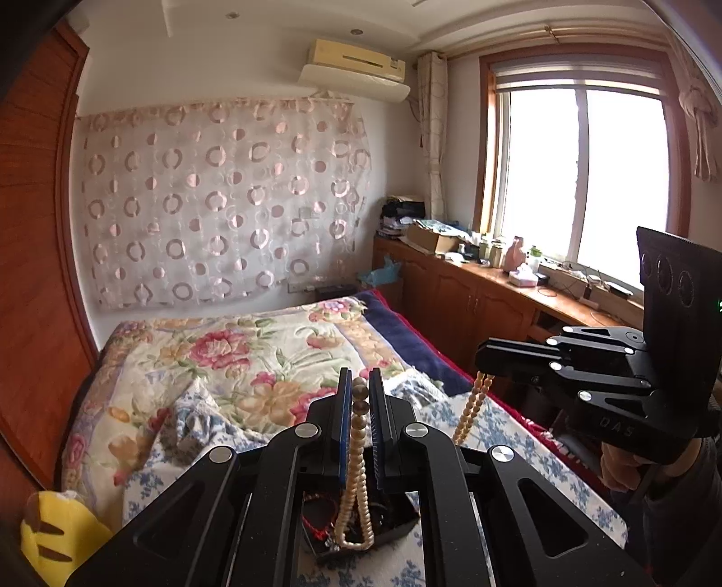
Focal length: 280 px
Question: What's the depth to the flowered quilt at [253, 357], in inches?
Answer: 41.2 in.

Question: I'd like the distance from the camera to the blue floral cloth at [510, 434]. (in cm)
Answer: 41.8 cm.

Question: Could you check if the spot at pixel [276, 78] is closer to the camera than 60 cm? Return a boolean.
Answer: False

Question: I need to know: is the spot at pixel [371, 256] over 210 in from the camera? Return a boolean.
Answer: False

